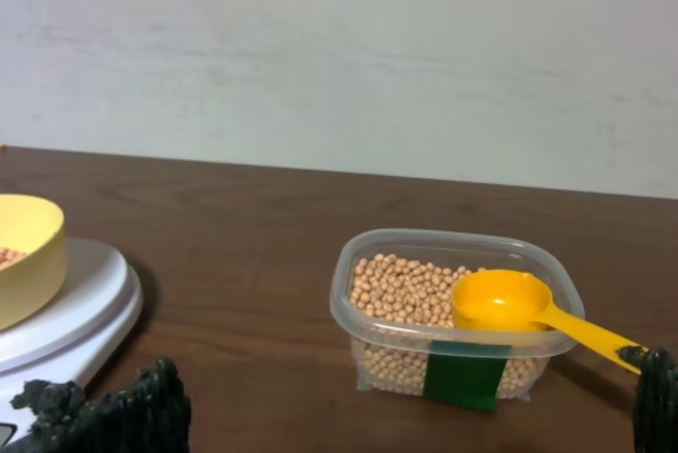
Please tell me the depth of the scoop as seen from the camera. (in cm) A rough figure will do. Leave out the unit.
32
Give the straight-line distance between the green label and the tool tip. (in cm) A rough figure will do. Leave out the unit.
20
How far does the scoop sit to either side of the jaws, in cm? A rough figure will do. Leave out the unit. Count right as positive.
7
